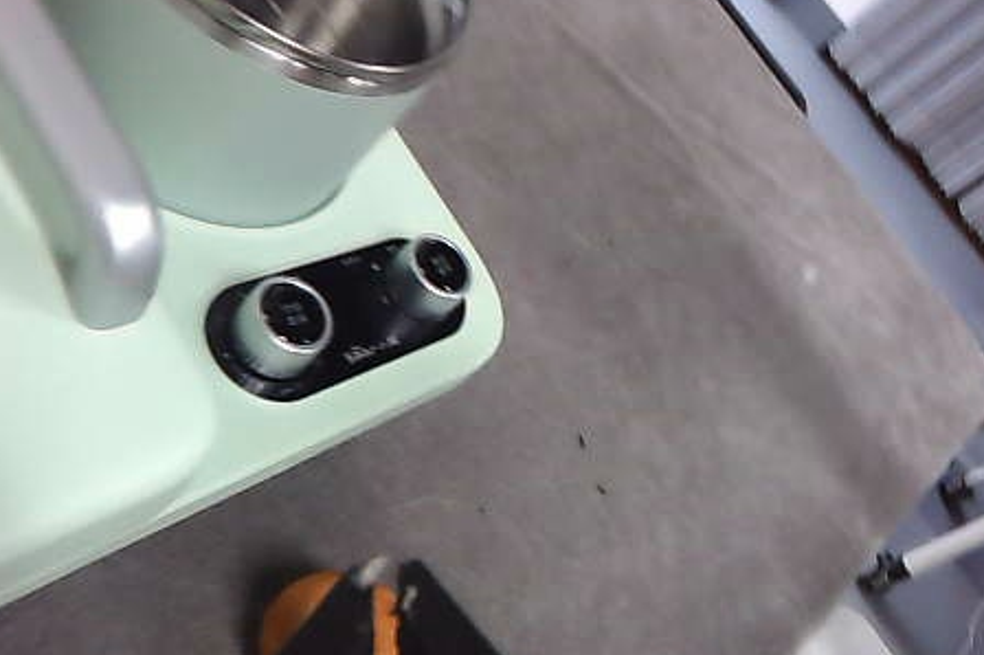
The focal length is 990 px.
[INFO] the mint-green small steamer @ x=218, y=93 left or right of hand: Left
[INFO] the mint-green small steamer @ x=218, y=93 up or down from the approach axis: Up
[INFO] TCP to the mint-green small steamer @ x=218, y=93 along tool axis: 0.231 m
